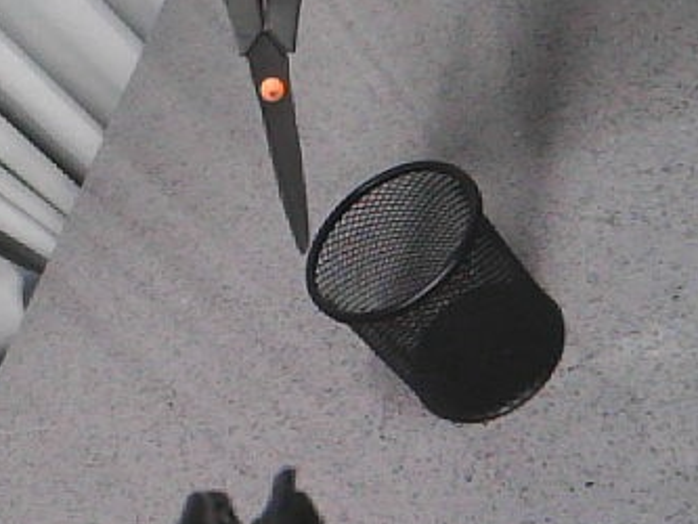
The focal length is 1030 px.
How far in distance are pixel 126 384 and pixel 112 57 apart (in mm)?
424

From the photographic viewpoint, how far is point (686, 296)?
1.580ft

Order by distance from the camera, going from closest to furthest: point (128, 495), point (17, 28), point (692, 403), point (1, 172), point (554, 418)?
1. point (692, 403)
2. point (554, 418)
3. point (128, 495)
4. point (1, 172)
5. point (17, 28)

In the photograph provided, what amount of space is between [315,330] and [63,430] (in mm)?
206

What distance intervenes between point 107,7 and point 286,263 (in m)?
0.446

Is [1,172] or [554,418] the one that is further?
[1,172]

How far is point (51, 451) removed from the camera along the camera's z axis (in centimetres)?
68.2

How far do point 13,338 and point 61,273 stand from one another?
0.307 ft

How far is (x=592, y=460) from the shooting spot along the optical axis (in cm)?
45.8

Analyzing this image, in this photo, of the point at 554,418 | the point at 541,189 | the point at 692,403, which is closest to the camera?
the point at 692,403

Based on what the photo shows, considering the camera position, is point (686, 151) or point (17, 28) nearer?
point (686, 151)

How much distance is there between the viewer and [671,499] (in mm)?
429

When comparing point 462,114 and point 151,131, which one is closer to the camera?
point 462,114

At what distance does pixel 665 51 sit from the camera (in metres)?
0.583

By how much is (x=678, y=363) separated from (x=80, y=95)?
0.684 m

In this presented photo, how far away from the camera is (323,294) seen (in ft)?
1.569

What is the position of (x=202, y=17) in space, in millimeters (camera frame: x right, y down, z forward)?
(-136, -227, 954)

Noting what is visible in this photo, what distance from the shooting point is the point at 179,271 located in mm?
726

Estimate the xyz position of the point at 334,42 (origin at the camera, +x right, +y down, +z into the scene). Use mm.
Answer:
(-12, -166, 790)

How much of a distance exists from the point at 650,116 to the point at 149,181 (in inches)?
16.26

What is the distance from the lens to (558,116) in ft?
1.967

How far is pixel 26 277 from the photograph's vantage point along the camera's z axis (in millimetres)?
893

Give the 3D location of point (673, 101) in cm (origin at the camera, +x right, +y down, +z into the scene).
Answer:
(16.6, -8.3, 55.8)
